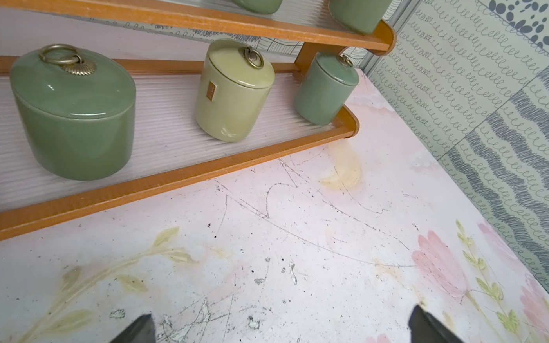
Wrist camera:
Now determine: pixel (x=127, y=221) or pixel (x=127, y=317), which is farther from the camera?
The more distant is pixel (x=127, y=221).

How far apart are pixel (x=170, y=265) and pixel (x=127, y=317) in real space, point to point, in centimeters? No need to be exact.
Best guess: 5 cm.

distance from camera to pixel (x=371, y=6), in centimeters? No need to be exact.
Around 34 cm.

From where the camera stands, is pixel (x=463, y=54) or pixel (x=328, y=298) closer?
Pixel (x=328, y=298).

